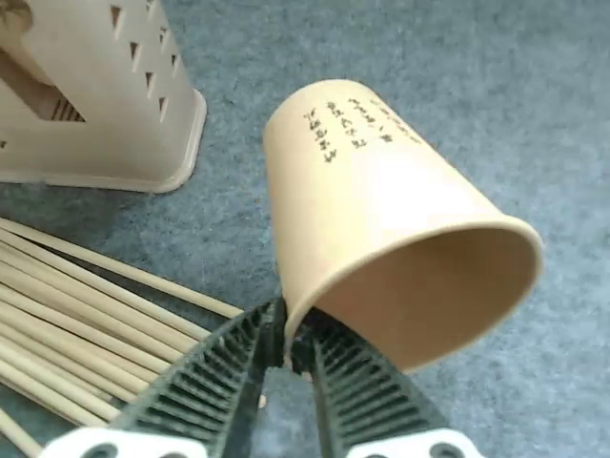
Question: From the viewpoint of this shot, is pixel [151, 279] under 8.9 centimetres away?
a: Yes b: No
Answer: b

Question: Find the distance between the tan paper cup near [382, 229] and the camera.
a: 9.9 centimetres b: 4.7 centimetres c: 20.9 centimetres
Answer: a

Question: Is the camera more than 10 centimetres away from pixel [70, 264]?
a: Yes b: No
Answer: a

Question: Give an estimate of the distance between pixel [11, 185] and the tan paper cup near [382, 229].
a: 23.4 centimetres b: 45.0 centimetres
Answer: a

